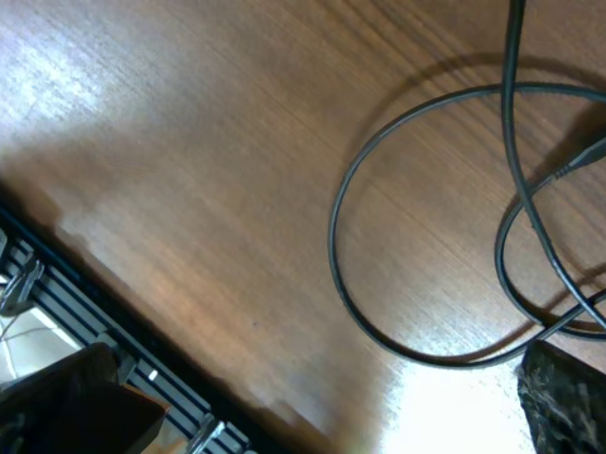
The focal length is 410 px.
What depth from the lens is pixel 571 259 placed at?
0.27 meters

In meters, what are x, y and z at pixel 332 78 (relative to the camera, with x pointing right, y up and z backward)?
(0.021, 0.104, -0.286)

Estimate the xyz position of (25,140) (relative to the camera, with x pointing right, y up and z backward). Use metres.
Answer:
(-0.261, 0.082, -0.391)

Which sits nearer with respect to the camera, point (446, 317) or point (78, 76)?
point (446, 317)

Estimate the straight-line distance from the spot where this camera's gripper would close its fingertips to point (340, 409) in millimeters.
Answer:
295

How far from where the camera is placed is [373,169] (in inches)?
11.57

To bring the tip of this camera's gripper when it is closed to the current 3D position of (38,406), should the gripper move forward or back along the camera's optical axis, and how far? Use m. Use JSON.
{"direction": "back", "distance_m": 0.025}

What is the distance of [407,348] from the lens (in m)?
0.32

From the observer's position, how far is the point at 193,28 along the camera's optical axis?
30.8 cm

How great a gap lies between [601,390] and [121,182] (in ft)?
1.23

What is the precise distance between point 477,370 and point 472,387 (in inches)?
0.65

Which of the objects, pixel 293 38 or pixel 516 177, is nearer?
pixel 516 177

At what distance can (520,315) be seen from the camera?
28.8 cm

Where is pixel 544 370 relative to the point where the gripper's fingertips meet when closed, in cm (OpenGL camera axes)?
(4.6, 0.5, 1.4)

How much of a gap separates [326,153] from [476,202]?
0.11m

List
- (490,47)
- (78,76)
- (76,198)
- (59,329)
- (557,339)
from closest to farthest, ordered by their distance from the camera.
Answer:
(490,47) → (557,339) → (78,76) → (76,198) → (59,329)

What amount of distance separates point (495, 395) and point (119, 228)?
351mm

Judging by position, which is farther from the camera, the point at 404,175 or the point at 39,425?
the point at 404,175

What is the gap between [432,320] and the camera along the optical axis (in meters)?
0.31

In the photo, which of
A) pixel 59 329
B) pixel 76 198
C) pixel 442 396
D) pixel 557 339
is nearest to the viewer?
pixel 557 339

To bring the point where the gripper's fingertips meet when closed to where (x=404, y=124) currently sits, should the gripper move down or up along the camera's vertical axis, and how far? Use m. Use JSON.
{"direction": "up", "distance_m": 0.105}

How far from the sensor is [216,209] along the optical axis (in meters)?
0.34

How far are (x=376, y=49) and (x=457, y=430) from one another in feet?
0.99

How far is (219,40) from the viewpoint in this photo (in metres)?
0.30

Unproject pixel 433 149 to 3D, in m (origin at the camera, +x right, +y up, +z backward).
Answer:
(0.089, 0.053, -0.277)

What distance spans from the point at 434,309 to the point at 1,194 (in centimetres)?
43.1

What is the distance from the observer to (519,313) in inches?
11.32
